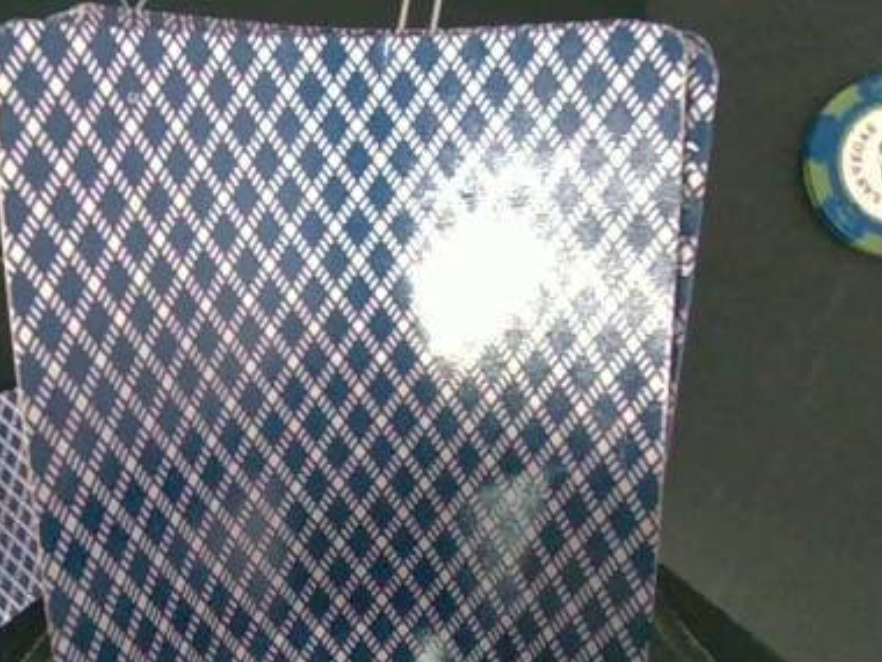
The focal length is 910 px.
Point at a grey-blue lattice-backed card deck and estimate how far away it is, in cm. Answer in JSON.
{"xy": [351, 284], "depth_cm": 7.5}
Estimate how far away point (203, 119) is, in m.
0.07
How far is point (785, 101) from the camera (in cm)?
19.7
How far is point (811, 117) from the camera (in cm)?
19.7
